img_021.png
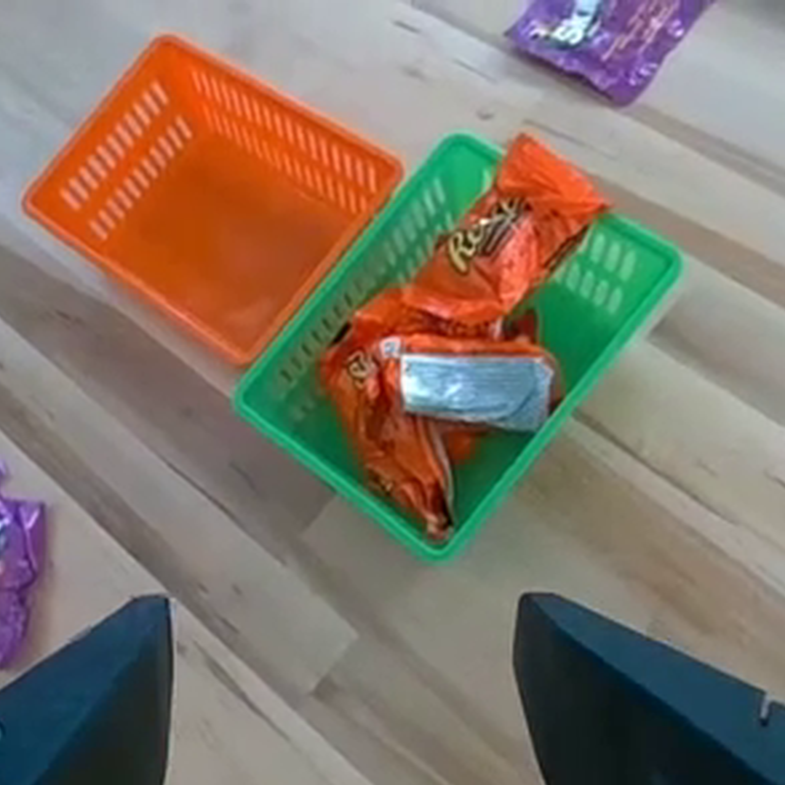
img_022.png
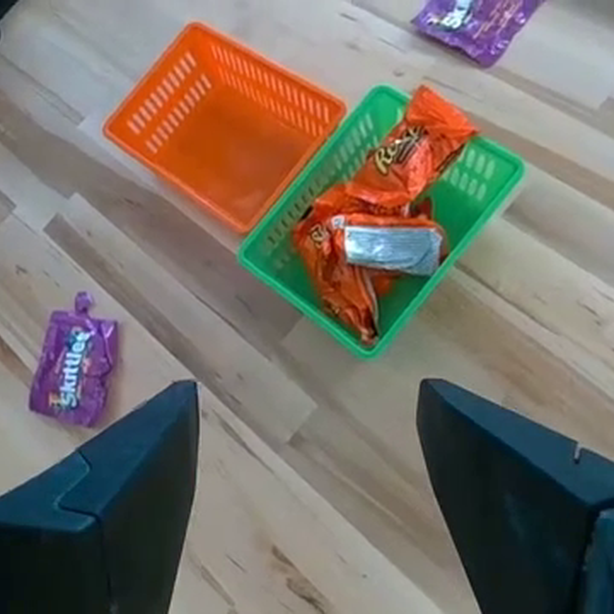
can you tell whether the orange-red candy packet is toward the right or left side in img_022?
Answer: Right.
